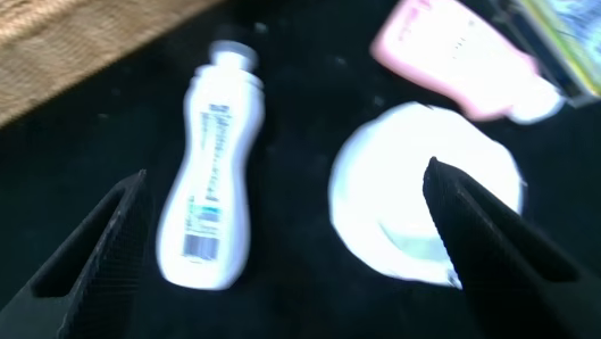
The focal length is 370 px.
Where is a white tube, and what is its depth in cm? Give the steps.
Location: (210, 180)
Edges: (197, 288), (228, 41)
Size in the image = sqrt((228 - 197)^2 + (288 - 41)^2) = 249 px
True size ≈ 13.6 cm
Depth = focal length * true size / size in the image = 370 * 13.6 / 249 = 20.2 cm
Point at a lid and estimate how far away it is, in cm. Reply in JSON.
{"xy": [414, 197], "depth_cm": 20.2}
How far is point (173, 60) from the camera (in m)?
0.235
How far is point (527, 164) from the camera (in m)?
0.240
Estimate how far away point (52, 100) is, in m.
0.229
